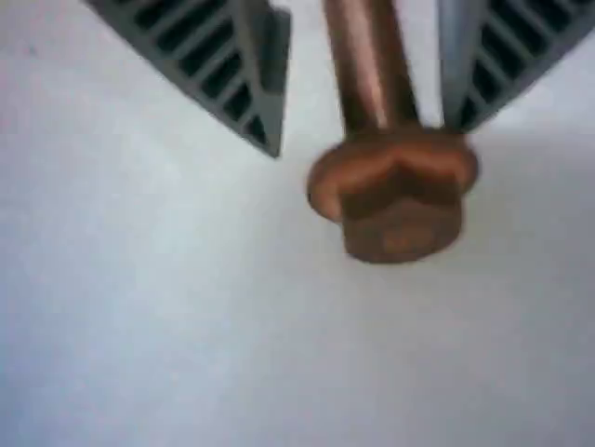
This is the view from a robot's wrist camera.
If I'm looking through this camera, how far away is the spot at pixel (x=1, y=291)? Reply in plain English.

5.6 inches, roughly.

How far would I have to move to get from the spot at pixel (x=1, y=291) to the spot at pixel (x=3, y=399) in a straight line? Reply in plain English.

They're about 1.7 inches apart.

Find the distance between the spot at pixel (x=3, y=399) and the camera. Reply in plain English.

Its depth is about 6.0 inches.

